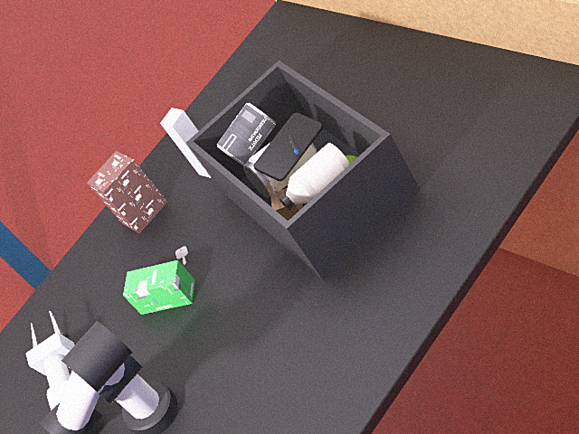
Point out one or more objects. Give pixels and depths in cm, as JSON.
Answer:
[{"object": "box", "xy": [159, 287], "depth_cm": 217.5}]

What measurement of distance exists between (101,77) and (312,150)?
7.890ft

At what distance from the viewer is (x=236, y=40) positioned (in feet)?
13.784

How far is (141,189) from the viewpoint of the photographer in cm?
236.7

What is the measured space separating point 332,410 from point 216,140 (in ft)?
2.149

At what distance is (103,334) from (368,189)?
572 mm

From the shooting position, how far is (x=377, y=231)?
2121 mm

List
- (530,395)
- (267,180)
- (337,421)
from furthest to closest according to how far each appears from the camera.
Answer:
(530,395), (267,180), (337,421)

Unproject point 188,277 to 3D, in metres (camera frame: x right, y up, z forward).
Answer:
(-0.204, -0.122, 2.224)

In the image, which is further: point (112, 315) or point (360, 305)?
point (112, 315)

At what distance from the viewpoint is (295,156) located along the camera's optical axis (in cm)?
216.2

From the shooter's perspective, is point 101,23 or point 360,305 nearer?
point 360,305

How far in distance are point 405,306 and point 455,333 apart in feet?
3.411

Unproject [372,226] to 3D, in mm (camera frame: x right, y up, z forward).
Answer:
(159, -18, 2112)

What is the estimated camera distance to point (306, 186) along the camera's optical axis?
2080 millimetres

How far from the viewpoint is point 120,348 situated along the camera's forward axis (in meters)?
1.813

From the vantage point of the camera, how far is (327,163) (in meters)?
2.089

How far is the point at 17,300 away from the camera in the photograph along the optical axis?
12.544ft
